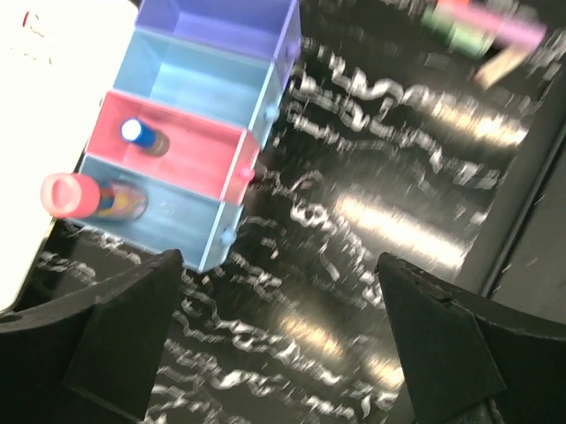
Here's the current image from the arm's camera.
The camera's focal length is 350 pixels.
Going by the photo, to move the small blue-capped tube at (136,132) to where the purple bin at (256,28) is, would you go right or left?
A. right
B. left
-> A.
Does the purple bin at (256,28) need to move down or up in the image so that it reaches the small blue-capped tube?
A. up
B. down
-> B.
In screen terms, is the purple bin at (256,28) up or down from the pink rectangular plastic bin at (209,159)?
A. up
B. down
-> A.
